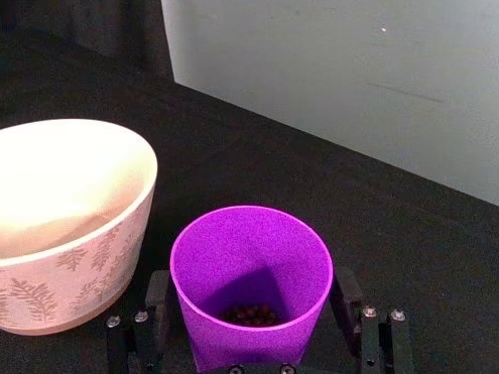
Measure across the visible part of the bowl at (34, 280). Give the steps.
True span: about 13.1 cm
Opposite edges: (30, 123), (30, 335)
Span in pixels = 335 - 123 = 212 px
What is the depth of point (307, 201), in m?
0.32
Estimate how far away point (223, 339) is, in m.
0.13
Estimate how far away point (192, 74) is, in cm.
96.3
